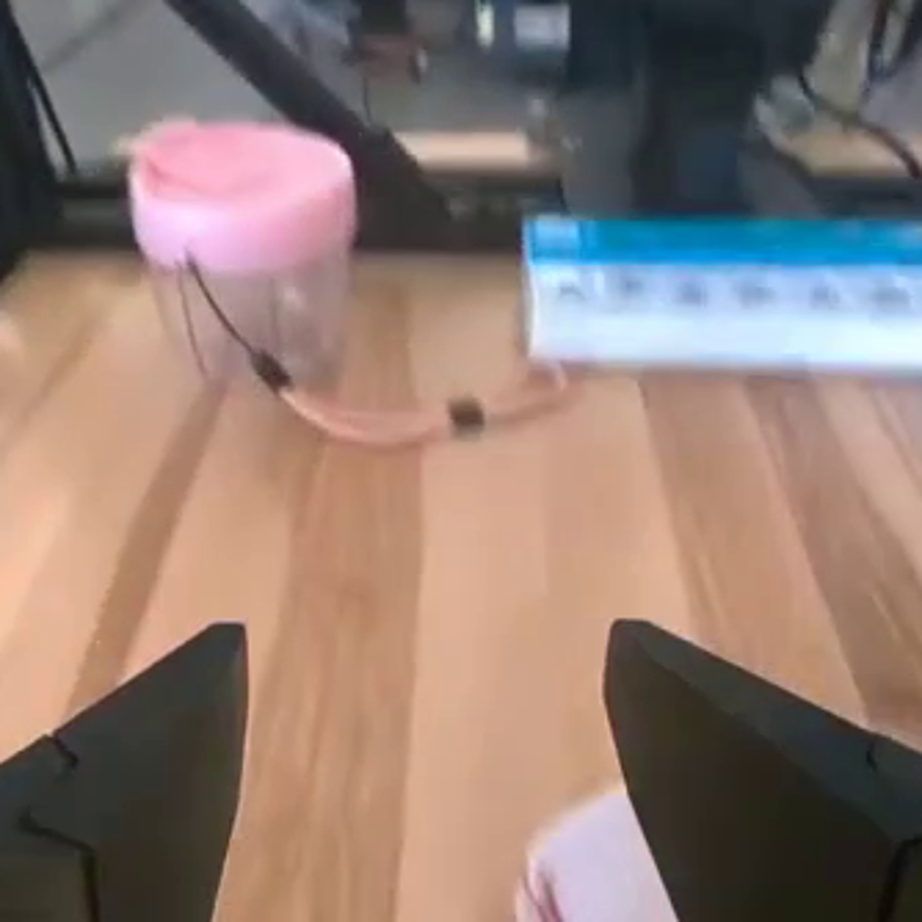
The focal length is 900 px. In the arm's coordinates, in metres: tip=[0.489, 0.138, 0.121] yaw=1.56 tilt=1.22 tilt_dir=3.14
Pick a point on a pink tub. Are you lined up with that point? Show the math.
Pink tub: at (244, 236)
Where the gripper would land if lowered vertically: below the picture
Gap right in the picture ≈ -0.052 m
Gap up in the picture ≈ 0.254 m
Picture right, in the arm's axes = (cos(yaw), sin(yaw)) = (cos(1.56), sin(1.56)) = (0.011, 1.000)
Picture up, in the arm's axes = (-sin(yaw), cos(yaw)) = (-1.000, 0.011)
Move = gap right · picture right + gap up · picture up = -0.052 · (0.011, 1.000) + 0.254 · (-1.000, 0.011) = (-0.255, -0.049) m
Goal = tip + move = (0.489, 0.138) + (-0.255, -0.049) = (0.234, 0.089) m
Distance to move = √((-0.255)² + (-0.049)²) = 0.260 m
Lined up (within 0.02 m)? 0.260 ≥ 0.02, so no
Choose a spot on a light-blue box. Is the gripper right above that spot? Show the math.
Light-blue box: at (754, 291)
Where the gripper would land if lowered vertically: below the picture
Gap right in the picture ≈ 0.159 m
Gap up in the picture ≈ 0.276 m
Picture right, in the arm's axes = (cos(yaw), sin(yaw)) = (cos(1.56), sin(1.56)) = (0.011, 1.000)
Picture up, in the arm's axes = (-sin(yaw), cos(yaw)) = (-1.000, 0.011)
Move = gap right · picture right + gap up · picture up = 0.159 · (0.011, 1.000) + 0.276 · (-1.000, 0.011) = (-0.274, 0.162) m
Goal = tip + move = (0.489, 0.138) + (-0.274, 0.162) = (0.215, 0.300) m
Distance to move = √((-0.274)² + 0.162²) = 0.318 m
Lined up (within 0.02 m)? 0.318 ≥ 0.02, so no
